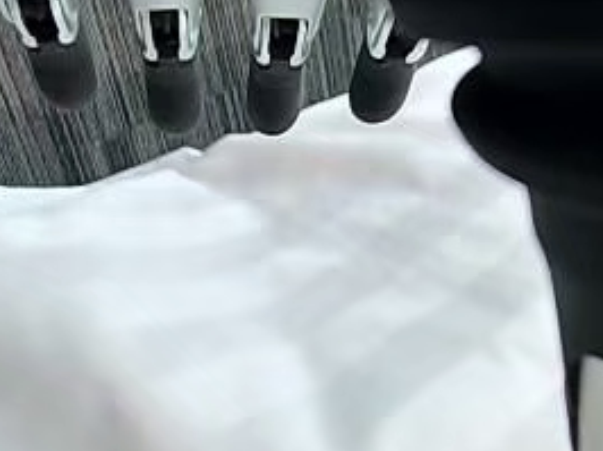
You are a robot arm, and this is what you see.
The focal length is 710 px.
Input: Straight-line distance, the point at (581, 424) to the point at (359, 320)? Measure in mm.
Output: 158
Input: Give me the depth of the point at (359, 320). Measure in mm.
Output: 234
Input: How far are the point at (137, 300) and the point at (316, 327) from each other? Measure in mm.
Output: 60
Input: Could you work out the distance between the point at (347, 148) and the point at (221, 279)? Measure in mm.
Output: 119
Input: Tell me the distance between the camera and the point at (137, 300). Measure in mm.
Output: 231
